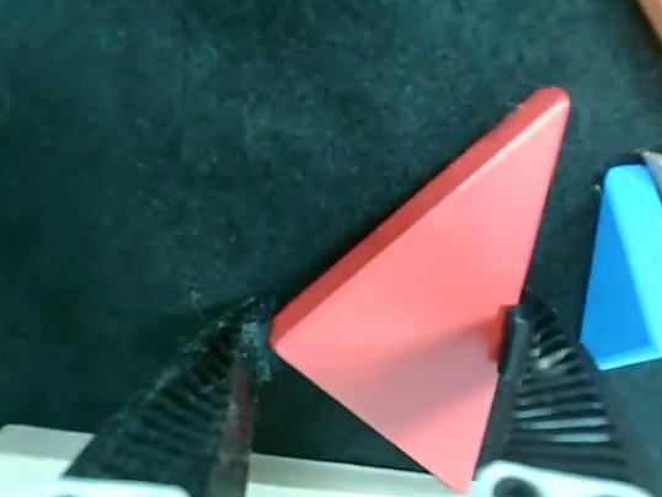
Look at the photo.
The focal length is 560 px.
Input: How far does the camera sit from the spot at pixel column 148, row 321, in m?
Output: 0.124 m
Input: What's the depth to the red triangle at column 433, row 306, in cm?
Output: 11.7 cm
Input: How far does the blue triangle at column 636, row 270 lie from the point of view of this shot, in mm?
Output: 115 mm
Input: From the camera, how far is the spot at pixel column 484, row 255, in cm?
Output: 11.4 cm
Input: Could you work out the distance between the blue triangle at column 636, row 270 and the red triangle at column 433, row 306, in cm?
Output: 4.2 cm
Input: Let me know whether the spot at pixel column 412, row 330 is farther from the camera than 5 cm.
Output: yes
